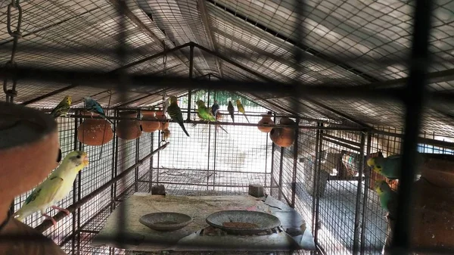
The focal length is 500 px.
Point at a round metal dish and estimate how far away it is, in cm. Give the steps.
Pixel: (243, 222)
Edges: (206, 219), (280, 222)
Size in the image = sqrt((280 - 206)^2 + (222 - 219)^2) = 74 px
Physical size: about 33.6 cm
Distance = focal length * physical size / size in the image = 500 * 33.6 / 74 = 227.0 cm
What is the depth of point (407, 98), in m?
0.941
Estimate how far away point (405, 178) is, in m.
0.959
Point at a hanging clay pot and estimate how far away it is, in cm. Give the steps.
Pixel: (94, 131)
Edges: (79, 125), (113, 136)
Size in the image = sqrt((113 - 79)^2 + (136 - 125)^2) = 36 px
Physical size: about 15.1 cm
Distance = focal length * physical size / size in the image = 500 * 15.1 / 36 = 209.7 cm
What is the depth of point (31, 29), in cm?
163.9
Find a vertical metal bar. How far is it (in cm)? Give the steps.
Pixel: (318, 184)
Edges: (316, 243), (321, 123)
Size in the image = sqrt((321 - 316)^2 + (243 - 123)^2) = 120 px
Physical size: about 58.6 cm
Distance = focal length * physical size / size in the image = 500 * 58.6 / 120 = 244.2 cm
